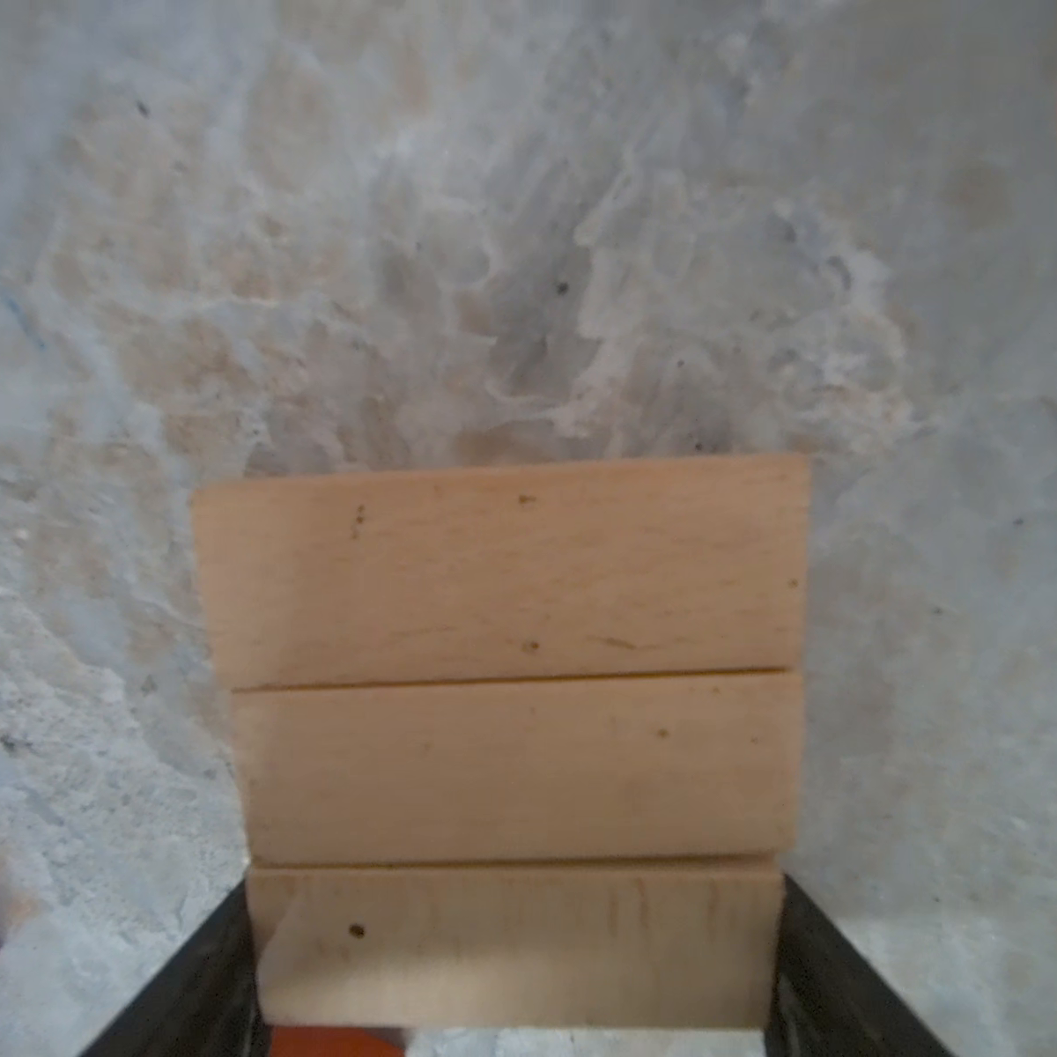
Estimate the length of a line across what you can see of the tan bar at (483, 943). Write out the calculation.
Physical size ≈ 7.1 cm
Edges: (256, 943), (775, 943)
Size in the image = 775 - 256 = 519 px
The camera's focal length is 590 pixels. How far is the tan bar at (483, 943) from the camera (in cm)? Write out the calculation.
Depth = focal length · physical size / size in the image = 590 · 7.1 / 519 = 8.1 cm
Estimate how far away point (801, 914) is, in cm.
8.0
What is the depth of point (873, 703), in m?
0.09
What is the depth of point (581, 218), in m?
0.08
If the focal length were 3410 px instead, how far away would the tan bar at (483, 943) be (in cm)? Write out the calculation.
Depth = focal length · physical size / size in the image = 3410 · 7.1 / 519 = 46.6 cm
